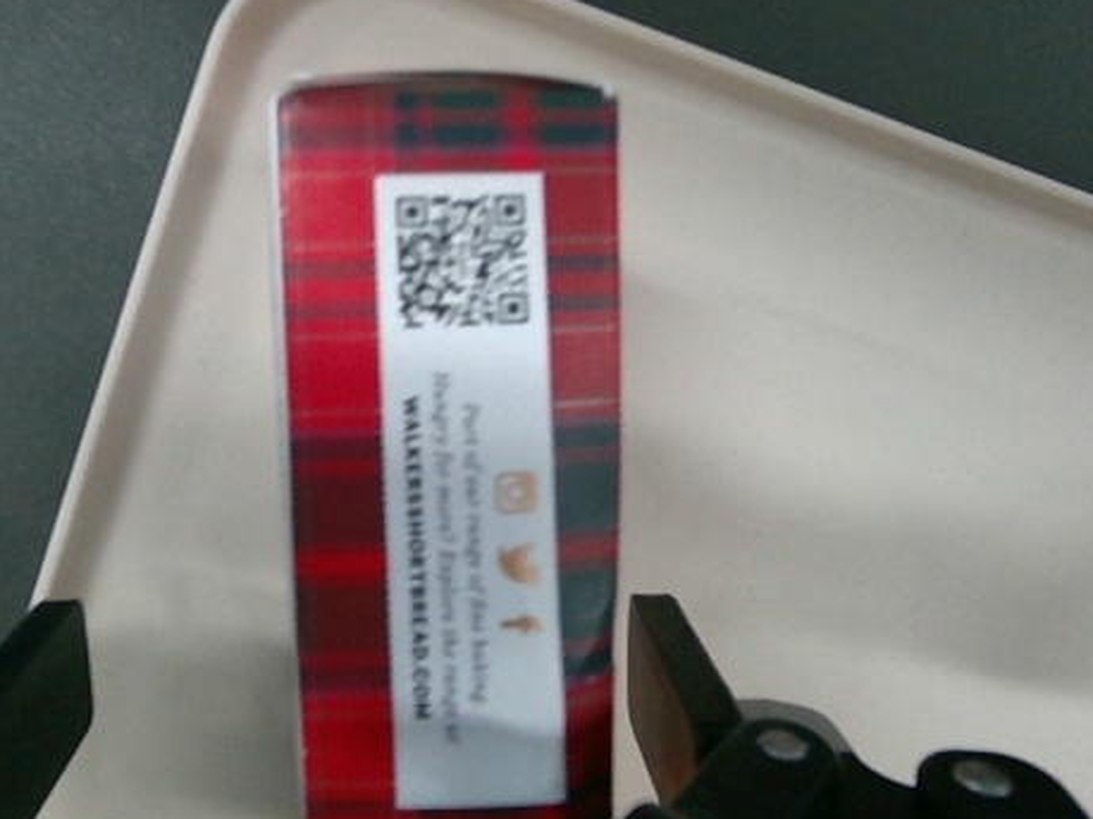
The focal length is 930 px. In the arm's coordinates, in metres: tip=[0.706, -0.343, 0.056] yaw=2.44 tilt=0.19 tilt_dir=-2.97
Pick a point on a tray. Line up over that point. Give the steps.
Tray: at (903, 342)
Going straight down, the gripper lands at: (351, 602)
Error right in the image ≈ 0.137 m
Error up in the image ≈ 0.041 m
Image right, in the arm's axes = (cos(yaw), sin(yaw)) = (cos(2.44), sin(2.44)) = (-0.764, 0.645)
Image up, in the arm's axes = (-sin(yaw), cos(yaw)) = (-0.645, -0.764)
Move = error right × image right + error up × image up = 0.137 × (-0.764, 0.645) + 0.041 × (-0.645, -0.764) = (-0.131, 0.057) m
Goal = tip + move = (0.706, -0.343) + (-0.131, 0.057) = (0.575, -0.286) m
Length of the move = √((-0.131)² + 0.057²) = 0.143 m
Lined up before moving (within 0.02 m)? 0.143 ≥ 0.02, so no
